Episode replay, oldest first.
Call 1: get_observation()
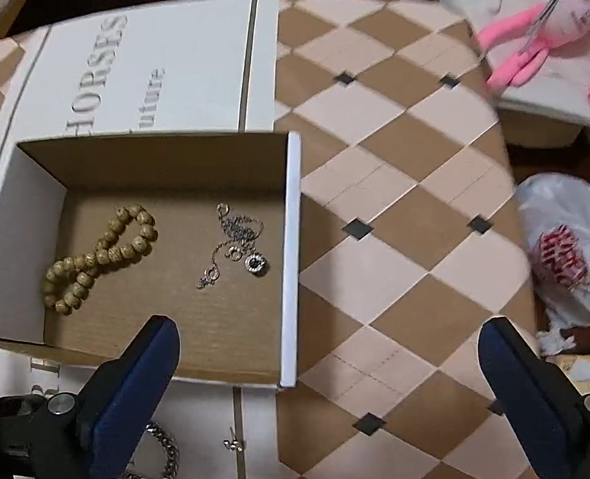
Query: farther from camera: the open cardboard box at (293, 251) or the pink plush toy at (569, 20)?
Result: The pink plush toy
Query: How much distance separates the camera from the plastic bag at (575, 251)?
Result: About 19.2 inches
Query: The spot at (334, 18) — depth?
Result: About 11.8 inches
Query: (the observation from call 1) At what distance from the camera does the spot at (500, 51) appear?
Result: About 23.0 inches
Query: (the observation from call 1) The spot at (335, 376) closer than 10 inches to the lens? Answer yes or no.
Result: Yes
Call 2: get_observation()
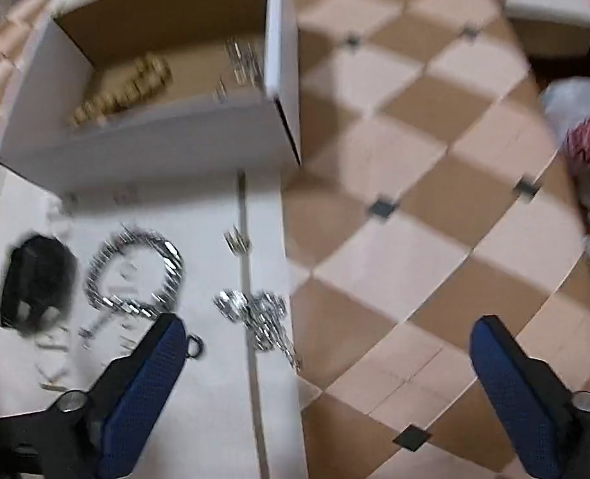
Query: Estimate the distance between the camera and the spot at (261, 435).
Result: About 7.3 inches
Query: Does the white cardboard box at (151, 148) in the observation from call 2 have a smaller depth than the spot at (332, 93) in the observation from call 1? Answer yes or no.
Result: Yes
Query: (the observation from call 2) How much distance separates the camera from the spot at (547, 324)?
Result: About 6.7 inches
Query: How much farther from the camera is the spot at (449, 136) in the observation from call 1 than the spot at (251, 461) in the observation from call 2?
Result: 3.2 inches
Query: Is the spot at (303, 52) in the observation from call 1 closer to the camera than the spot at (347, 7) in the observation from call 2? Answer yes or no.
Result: No
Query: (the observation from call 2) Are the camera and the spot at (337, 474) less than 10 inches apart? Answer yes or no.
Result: Yes
